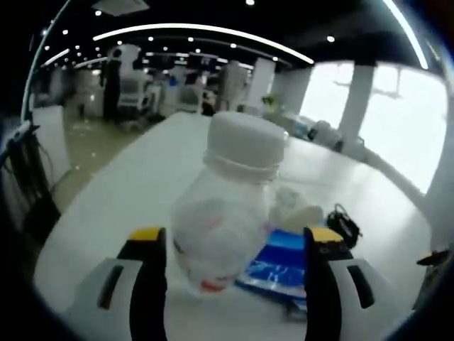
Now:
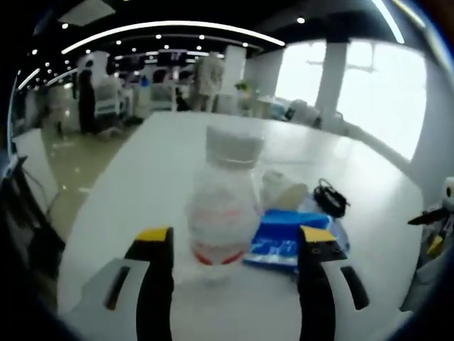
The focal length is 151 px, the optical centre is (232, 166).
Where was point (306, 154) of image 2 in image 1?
[324, 176]
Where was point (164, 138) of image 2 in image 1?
[182, 138]
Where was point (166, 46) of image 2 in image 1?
[197, 50]
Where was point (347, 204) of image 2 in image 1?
[360, 234]
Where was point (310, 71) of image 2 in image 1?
[336, 92]
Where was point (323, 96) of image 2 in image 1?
[347, 119]
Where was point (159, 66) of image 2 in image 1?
[188, 68]
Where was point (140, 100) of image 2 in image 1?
[166, 99]
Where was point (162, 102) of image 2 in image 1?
[188, 104]
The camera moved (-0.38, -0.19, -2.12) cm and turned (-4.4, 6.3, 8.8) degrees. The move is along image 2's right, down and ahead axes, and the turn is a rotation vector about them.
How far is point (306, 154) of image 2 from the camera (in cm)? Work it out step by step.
In image 1: (324, 176)
Lens distortion: too large to triangulate
Estimated depth: about 56.7 cm
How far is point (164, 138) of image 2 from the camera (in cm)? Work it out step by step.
In image 1: (182, 138)
Lens distortion: too large to triangulate
Estimated depth: about 47.3 cm
